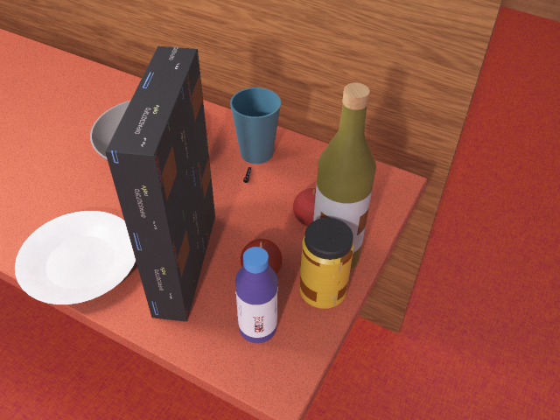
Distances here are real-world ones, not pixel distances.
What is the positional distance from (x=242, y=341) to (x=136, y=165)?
31.0cm

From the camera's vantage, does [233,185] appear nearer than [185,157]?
No

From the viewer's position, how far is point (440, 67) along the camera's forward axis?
107.3cm

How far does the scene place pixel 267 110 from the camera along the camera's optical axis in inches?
39.65

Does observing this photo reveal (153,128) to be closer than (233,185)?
Yes

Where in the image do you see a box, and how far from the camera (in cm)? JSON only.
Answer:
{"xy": [165, 180], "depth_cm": 62.0}

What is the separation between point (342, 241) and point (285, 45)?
0.62 metres

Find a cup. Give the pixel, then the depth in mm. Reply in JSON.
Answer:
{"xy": [257, 128], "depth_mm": 948}

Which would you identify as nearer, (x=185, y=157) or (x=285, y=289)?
(x=185, y=157)

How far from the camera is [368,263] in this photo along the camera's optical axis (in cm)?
86.9

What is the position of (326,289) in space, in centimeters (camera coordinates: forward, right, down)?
(77.1, 6.3, 10.7)

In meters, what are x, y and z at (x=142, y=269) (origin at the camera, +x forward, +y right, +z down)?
(0.716, -0.173, 0.075)

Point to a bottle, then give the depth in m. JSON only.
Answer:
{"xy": [347, 169], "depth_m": 0.714}

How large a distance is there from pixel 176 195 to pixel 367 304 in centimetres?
112.1

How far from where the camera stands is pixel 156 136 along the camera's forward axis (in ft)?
1.94

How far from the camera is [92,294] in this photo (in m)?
0.80

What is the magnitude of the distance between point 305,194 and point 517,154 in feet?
5.46

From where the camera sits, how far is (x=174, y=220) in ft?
2.21

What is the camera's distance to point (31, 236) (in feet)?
2.86

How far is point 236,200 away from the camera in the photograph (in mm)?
957
